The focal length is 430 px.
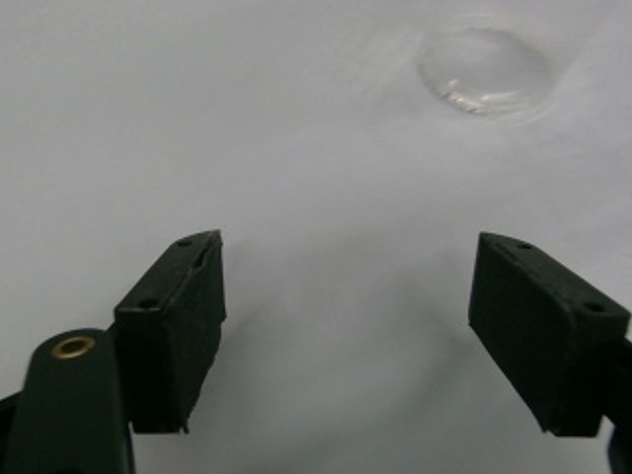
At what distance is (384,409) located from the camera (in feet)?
0.346

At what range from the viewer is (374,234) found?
0.129m

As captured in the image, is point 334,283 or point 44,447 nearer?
point 44,447

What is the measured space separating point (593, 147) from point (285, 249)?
4.29 inches

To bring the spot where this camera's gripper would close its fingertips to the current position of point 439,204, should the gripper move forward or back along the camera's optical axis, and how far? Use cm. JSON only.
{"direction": "forward", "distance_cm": 2.0}

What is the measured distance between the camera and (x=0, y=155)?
144 mm

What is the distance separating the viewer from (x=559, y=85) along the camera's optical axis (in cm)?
15.8

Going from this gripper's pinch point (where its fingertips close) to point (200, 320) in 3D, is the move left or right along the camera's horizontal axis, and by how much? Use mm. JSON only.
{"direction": "left", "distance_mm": 29}

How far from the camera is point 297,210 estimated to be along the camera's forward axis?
0.437 feet

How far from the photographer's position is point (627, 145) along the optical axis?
145 mm

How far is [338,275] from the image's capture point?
123 mm

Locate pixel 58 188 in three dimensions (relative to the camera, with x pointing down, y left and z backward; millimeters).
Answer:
(-16, 84, -137)

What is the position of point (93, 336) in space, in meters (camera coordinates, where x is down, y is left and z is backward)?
(0.015, 0.034, -0.065)

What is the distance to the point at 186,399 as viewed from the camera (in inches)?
2.83

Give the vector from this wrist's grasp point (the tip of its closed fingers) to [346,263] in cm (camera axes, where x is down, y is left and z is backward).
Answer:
(0.0, -0.2, -1.1)

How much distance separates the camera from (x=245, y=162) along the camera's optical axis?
0.142 m

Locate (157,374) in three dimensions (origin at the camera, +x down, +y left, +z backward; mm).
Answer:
(22, 25, -67)

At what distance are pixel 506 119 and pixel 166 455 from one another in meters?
0.147

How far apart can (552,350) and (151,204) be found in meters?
0.115

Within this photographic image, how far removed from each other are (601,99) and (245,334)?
148 millimetres

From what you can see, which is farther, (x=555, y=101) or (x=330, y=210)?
(x=555, y=101)

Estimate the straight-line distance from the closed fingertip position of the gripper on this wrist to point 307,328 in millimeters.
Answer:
20

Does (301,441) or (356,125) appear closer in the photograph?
(301,441)

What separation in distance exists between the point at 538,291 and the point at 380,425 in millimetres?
52

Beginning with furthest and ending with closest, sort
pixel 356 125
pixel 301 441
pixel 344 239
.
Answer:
1. pixel 356 125
2. pixel 344 239
3. pixel 301 441

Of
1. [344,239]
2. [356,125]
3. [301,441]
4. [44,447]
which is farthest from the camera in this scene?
[356,125]

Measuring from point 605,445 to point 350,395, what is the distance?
56mm
